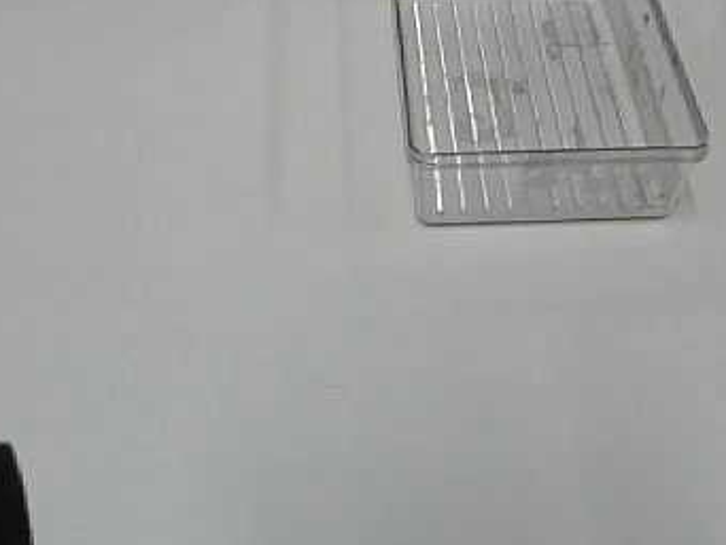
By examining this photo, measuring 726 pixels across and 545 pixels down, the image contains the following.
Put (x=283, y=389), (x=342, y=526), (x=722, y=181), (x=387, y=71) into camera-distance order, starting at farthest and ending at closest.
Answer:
(x=387, y=71)
(x=722, y=181)
(x=283, y=389)
(x=342, y=526)

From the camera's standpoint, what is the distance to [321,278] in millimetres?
459

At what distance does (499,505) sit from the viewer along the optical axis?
1.279 ft

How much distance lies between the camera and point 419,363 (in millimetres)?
430

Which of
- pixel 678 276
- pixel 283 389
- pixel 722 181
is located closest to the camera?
pixel 283 389

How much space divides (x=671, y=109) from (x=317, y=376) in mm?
210

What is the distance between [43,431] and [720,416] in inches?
10.37

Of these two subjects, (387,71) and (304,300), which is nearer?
(304,300)

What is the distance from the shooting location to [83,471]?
0.400 m

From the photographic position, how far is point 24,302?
0.450 m

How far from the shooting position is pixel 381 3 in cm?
58.3

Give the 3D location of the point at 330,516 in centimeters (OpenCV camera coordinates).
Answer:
(-1.2, 8.9, 38.8)

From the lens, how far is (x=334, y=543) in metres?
0.381

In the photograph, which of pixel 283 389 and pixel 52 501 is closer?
pixel 52 501

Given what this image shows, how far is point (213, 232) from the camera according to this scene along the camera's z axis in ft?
1.559

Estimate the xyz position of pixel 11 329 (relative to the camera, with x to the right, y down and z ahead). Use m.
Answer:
(-0.142, 0.023, 0.442)

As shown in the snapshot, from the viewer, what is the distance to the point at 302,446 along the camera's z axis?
1.333 feet

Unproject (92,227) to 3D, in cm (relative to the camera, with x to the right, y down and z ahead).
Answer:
(-12.0, -2.0, 47.7)

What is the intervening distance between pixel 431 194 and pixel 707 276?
5.11 inches

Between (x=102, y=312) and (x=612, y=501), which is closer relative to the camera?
(x=612, y=501)

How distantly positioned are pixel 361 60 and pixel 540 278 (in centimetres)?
16.7

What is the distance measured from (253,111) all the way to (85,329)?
146 millimetres
